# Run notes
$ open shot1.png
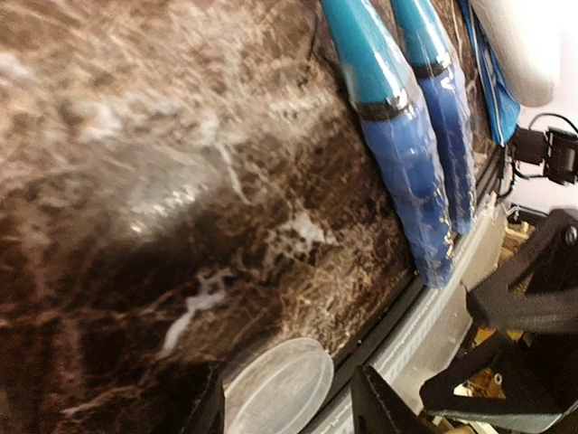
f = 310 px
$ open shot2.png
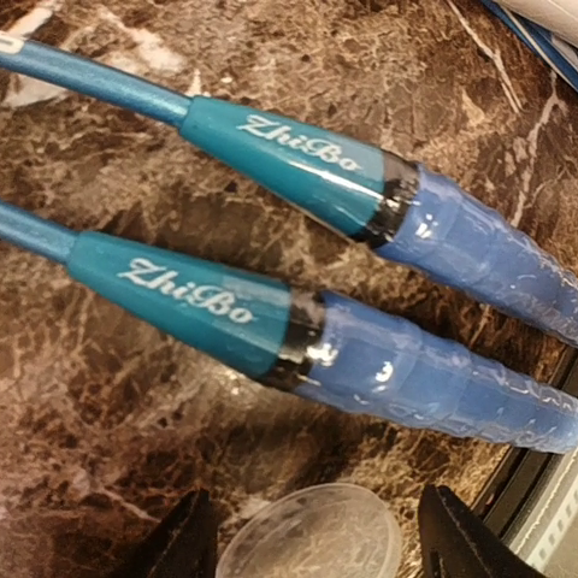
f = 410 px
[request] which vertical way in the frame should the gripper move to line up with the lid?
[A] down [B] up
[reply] [A] down
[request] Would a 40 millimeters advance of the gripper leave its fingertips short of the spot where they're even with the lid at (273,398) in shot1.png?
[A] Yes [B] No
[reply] [B] No
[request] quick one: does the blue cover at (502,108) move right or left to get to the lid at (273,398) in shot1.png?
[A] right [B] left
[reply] [B] left
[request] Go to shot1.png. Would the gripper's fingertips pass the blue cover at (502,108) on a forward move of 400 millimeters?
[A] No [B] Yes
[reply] [B] Yes
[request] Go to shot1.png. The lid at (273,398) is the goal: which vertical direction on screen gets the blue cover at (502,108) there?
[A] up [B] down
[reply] [B] down
